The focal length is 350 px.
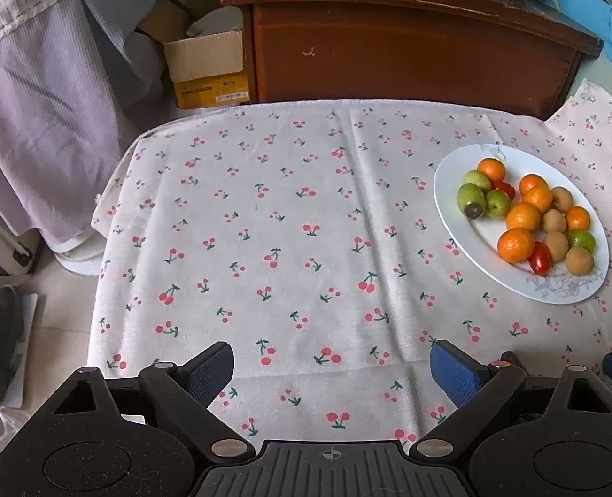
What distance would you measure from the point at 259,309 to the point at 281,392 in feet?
0.211

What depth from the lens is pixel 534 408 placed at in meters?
0.074

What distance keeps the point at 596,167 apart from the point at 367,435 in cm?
44.2

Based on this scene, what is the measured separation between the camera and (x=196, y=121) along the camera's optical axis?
1.280 feet

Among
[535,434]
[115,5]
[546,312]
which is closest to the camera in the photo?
[535,434]

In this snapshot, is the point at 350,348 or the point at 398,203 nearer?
the point at 350,348

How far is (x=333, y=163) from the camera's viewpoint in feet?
1.132

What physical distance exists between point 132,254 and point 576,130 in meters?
0.565

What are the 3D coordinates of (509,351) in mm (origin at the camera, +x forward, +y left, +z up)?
(223, -152, -77)

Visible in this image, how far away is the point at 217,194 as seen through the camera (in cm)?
32.2

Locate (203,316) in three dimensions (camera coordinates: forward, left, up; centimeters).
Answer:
(24.7, 7.6, -4.9)

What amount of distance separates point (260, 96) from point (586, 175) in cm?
44.2

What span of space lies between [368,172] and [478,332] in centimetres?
18.3

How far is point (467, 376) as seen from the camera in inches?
3.90

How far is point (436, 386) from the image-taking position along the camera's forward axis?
0.696ft

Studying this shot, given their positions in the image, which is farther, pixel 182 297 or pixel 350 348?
pixel 182 297

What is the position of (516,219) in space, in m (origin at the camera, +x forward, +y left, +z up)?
(0.266, -0.183, 0.027)

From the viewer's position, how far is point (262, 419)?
0.664 ft

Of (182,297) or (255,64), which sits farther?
(255,64)

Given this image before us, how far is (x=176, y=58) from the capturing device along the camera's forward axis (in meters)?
0.458

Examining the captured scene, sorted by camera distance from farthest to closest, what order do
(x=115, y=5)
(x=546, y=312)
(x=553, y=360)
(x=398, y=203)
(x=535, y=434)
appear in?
(x=115, y=5) > (x=398, y=203) > (x=546, y=312) > (x=553, y=360) > (x=535, y=434)

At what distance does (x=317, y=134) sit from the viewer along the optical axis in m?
0.372

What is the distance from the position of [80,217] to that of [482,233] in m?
0.595
